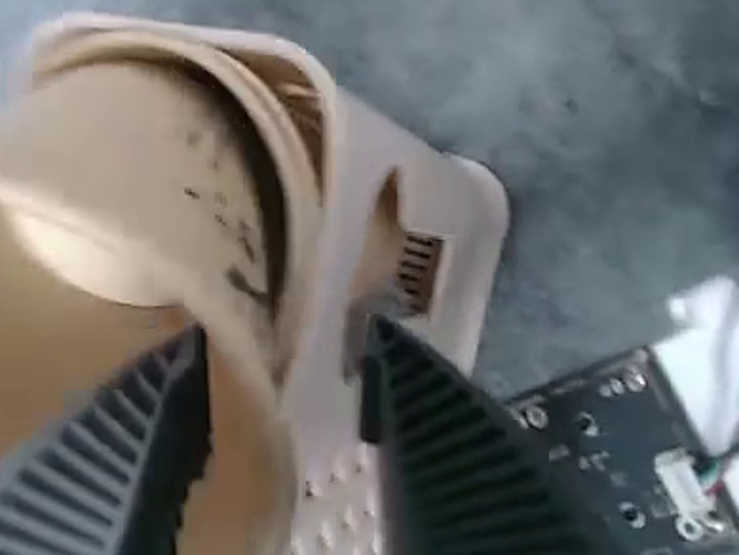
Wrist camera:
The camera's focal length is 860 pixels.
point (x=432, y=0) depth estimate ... 307 mm.
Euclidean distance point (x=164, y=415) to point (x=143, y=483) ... 13 mm.
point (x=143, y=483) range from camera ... 98 mm.
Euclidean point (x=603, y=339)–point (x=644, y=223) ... 40 mm.
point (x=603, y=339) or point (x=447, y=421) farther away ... Point (x=603, y=339).
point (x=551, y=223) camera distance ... 301 mm.
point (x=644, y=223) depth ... 296 mm.
